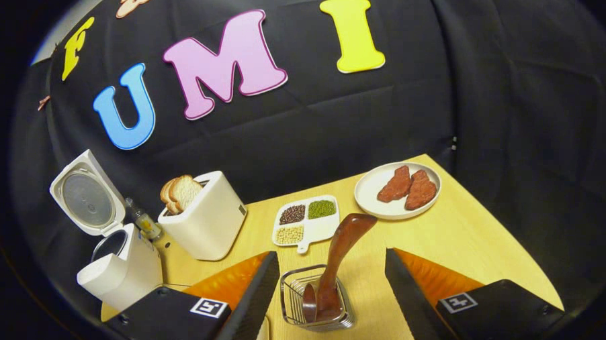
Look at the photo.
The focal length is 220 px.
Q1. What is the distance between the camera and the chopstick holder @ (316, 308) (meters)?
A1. Approximately 0.204 meters

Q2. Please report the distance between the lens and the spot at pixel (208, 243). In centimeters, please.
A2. Approximately 42.9 centimeters

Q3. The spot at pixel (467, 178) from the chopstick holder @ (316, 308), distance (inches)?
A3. Approximately 32.7 inches

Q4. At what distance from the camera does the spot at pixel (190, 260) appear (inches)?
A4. Approximately 19.0 inches

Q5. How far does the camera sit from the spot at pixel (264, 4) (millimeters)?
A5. Approximately 464 millimeters

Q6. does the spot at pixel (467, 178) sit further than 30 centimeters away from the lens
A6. Yes

